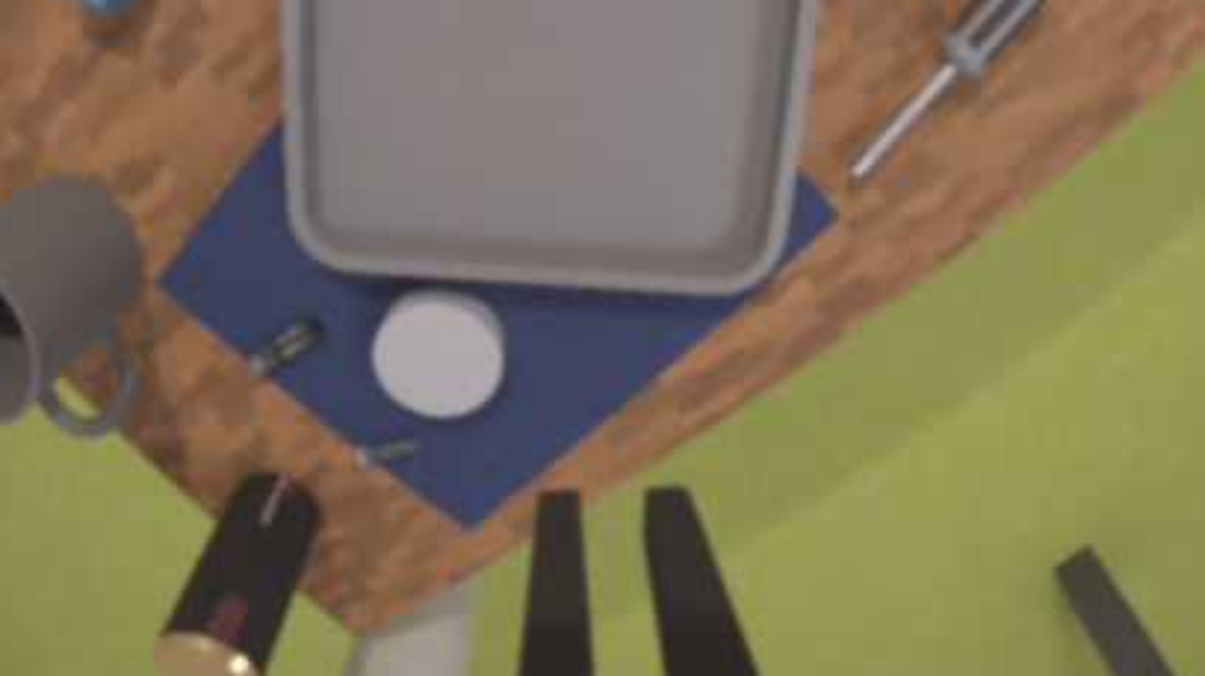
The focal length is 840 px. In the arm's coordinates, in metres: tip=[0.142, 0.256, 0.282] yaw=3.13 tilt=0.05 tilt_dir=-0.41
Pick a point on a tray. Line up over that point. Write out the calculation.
Tray: at (544, 87)
Spot straight below the gripper: (579, 103)
Error right in the picture: about -0.015 m
Error up in the picture: about 0.008 m
Picture right, in the arm's axes = (cos(yaw), sin(yaw)) = (cos(3.13), sin(3.13)) = (-1.000, 0.012)
Picture up, in the arm's axes = (-sin(yaw), cos(yaw)) = (-0.012, -1.000)
Move = error right * picture right + error up * picture up = -0.015 * (-1.000, 0.012) + 0.008 * (-0.012, -1.000) = (0.015, -0.008) m
New position = tip + move = (0.142, 0.256) + (0.015, -0.008) = (0.157, 0.248) m
Length of the move = sqrt(0.015^2 + (-0.008)^2) = 0.017 m
Lined up already (within 0.02 m)? 0.017 < 0.02, so yes
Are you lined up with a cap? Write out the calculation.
Cap: at (438, 352)
Spot straight below the gripper: (579, 103)
Error right in the picture: about -0.065 m
Error up in the picture: about -0.113 m
Picture right, in the arm's axes = (cos(yaw), sin(yaw)) = (cos(3.13), sin(3.13)) = (-1.000, 0.012)
Picture up, in the arm's axes = (-sin(yaw), cos(yaw)) = (-0.012, -1.000)
Move = error right * picture right + error up * picture up = -0.065 * (-1.000, 0.012) + (-0.113) * (-0.012, -1.000) = (0.066, 0.112) m
New position = tip + move = (0.142, 0.256) + (0.066, 0.112) = (0.208, 0.368) m
Length of the move = sqrt(0.066^2 + 0.112^2) = 0.130 m
Lined up (within 0.02 m)? 0.130 >= 0.02, so no
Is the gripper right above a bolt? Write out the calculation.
Bolt: at (385, 450)
Spot straight below the gripper: (579, 103)
Error right in the picture: about -0.099 m
Error up in the picture: about -0.177 m
Picture right, in the arm's axes = (cos(yaw), sin(yaw)) = (cos(3.13), sin(3.13)) = (-1.000, 0.012)
Picture up, in the arm's axes = (-sin(yaw), cos(yaw)) = (-0.012, -1.000)
Move = error right * picture right + error up * picture up = -0.099 * (-1.000, 0.012) + (-0.177) * (-0.012, -1.000) = (0.101, 0.176) m
New position = tip + move = (0.142, 0.256) + (0.101, 0.176) = (0.243, 0.432) m
Length of the move = sqrt(0.101^2 + 0.176^2) = 0.203 m
Lined up (within 0.02 m)? 0.203 >= 0.02, so no
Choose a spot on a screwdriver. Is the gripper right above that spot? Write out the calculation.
Screwdriver: at (973, 42)
Spot straight below the gripper: (579, 103)
Error right in the picture: about 0.169 m
Error up in the picture: about 0.038 m
Picture right, in the arm's axes = (cos(yaw), sin(yaw)) = (cos(3.13), sin(3.13)) = (-1.000, 0.012)
Picture up, in the arm's axes = (-sin(yaw), cos(yaw)) = (-0.012, -1.000)
Move = error right * picture right + error up * picture up = 0.169 * (-1.000, 0.012) + 0.038 * (-0.012, -1.000) = (-0.169, -0.036) m
New position = tip + move = (0.142, 0.256) + (-0.169, -0.036) = (-0.027, 0.220) m
Length of the move = sqrt((-0.169)^2 + (-0.036)^2) = 0.173 m
Lined up (within 0.02 m)? 0.173 >= 0.02, so no
